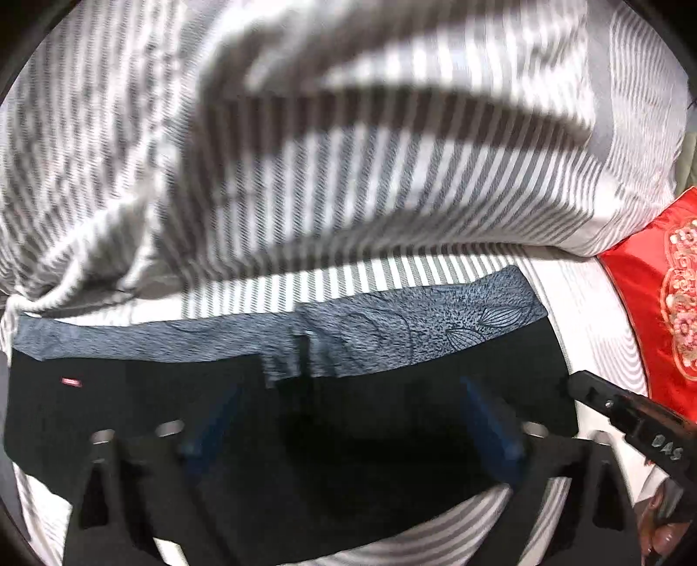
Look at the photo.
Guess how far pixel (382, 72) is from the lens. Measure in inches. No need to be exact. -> 4
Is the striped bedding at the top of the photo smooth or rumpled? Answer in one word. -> Rumpled
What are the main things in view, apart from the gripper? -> Striped bedding, a black garment, shiny red fabric
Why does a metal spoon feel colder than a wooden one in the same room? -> Metal conducts heat away from your hand faster than wood does.
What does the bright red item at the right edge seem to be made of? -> Shiny, satin-like fabric
